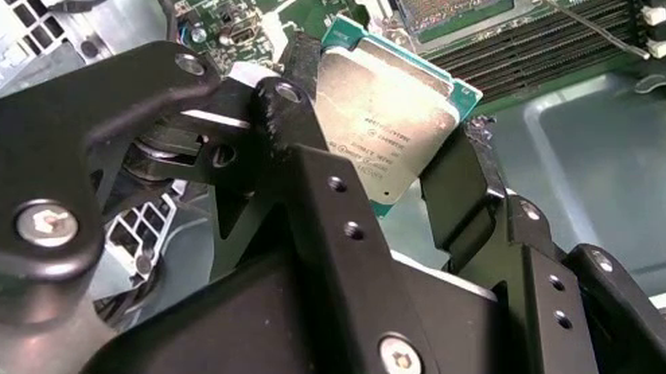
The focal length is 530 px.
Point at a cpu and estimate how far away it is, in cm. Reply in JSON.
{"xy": [388, 128], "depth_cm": 14.7}
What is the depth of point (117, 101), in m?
0.09
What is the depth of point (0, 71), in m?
0.25
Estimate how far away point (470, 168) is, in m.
0.13
